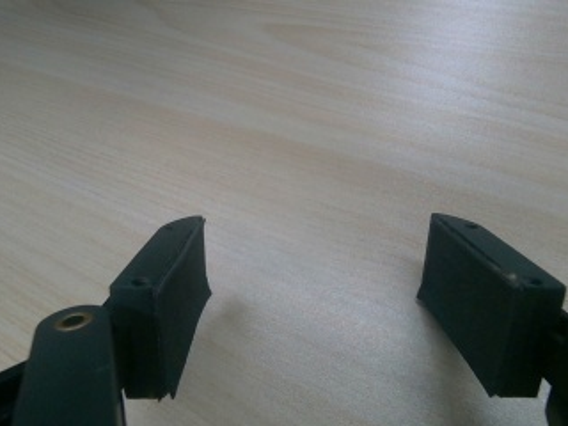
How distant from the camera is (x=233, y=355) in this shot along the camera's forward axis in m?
0.106

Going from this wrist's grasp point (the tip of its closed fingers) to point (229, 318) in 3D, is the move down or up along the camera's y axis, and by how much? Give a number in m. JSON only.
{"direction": "down", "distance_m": 0.024}

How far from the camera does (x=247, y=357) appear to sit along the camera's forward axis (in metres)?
0.105

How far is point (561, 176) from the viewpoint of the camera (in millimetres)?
123

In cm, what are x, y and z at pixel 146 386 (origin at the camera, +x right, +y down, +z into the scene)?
(-2.4, 3.0, 6.7)

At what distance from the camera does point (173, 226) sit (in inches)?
3.55

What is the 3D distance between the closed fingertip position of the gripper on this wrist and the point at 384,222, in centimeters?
2.6

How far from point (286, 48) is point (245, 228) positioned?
9.6 cm

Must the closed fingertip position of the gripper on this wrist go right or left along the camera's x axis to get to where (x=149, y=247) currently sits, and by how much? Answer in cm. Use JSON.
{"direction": "left", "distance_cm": 3.5}

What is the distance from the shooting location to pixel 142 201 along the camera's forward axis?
0.140 meters

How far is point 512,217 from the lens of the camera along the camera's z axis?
0.117m

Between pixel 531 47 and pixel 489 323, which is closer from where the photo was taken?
pixel 489 323

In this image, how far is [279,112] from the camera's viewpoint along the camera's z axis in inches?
6.11

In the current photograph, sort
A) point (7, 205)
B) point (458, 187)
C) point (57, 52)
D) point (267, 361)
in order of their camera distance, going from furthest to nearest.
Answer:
point (57, 52), point (7, 205), point (458, 187), point (267, 361)

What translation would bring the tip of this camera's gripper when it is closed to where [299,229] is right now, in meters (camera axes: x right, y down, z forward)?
(-0.003, -0.001, 0.013)

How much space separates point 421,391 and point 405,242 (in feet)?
0.137

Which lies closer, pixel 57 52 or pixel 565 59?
pixel 565 59

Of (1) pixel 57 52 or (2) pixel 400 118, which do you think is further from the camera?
(1) pixel 57 52

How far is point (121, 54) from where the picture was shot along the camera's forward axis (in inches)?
7.61

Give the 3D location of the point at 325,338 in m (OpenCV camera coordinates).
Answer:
(0.011, 0.034, 0.106)

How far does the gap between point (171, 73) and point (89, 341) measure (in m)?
0.150

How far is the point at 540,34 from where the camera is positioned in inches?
6.28

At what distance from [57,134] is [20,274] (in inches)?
2.65

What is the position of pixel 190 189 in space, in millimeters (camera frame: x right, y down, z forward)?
(-34, -9, 140)

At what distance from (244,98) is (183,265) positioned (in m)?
0.104

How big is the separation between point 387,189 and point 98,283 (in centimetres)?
10.0

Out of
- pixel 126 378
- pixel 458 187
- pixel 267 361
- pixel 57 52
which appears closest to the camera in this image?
pixel 126 378
